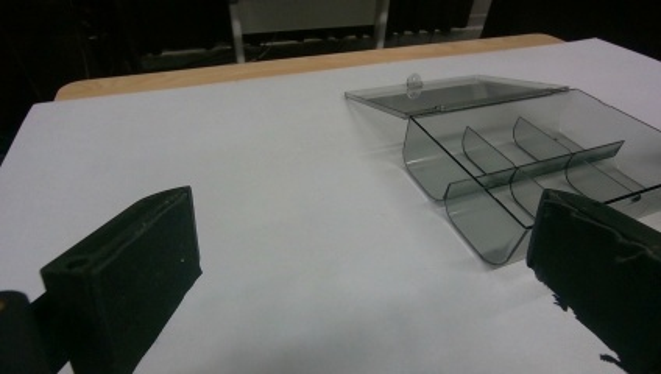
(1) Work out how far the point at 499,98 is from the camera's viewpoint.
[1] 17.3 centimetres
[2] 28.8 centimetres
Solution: 2
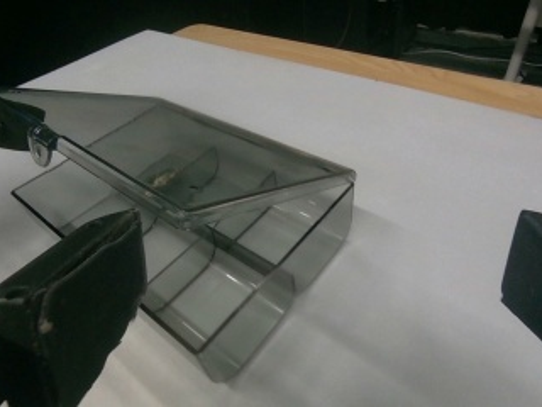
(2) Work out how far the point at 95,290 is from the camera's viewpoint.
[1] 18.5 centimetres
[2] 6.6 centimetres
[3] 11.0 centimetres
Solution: 2
